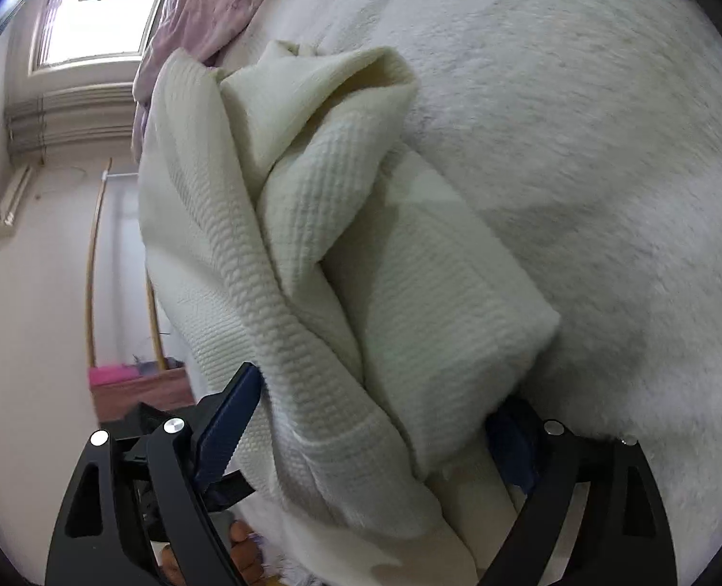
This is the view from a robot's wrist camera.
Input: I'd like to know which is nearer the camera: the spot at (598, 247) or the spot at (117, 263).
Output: the spot at (598, 247)
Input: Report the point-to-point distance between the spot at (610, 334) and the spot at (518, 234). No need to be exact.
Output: 0.06 m
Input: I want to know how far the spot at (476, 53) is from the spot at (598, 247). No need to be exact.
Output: 0.11 m
